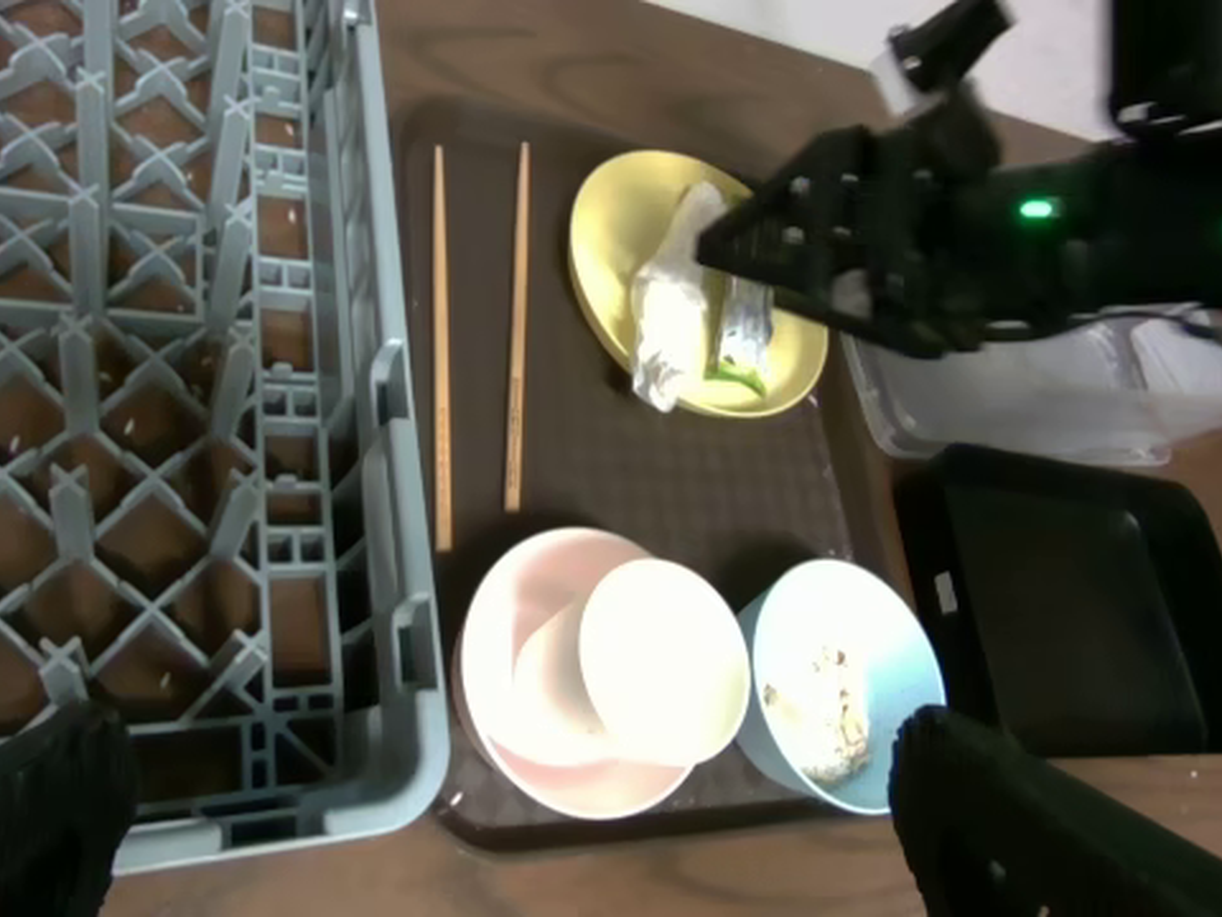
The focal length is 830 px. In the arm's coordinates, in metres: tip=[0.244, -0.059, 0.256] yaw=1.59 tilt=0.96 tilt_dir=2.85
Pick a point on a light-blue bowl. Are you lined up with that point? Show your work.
Light-blue bowl: at (828, 607)
Going straight down, the gripper lands at: (257, 803)
Offset right in the picture: about 0.296 m
Offset up in the picture: about 0.108 m
Picture right, in the arm's axes = (cos(yaw), sin(yaw)) = (cos(1.59), sin(1.59)) = (-0.019, 1.000)
Picture up, in the arm's axes = (-sin(yaw), cos(yaw)) = (-1.000, -0.019)
Move = offset right * picture right + offset up * picture up = 0.296 * (-0.019, 1.000) + 0.108 * (-1.000, -0.019) = (-0.114, 0.294) m
New position = tip + move = (0.244, -0.059) + (-0.114, 0.294) = (0.130, 0.235) m
Distance to move = sqrt((-0.114)^2 + 0.294^2) = 0.315 m
Lined up (within 0.02 m)? 0.315 >= 0.02, so no
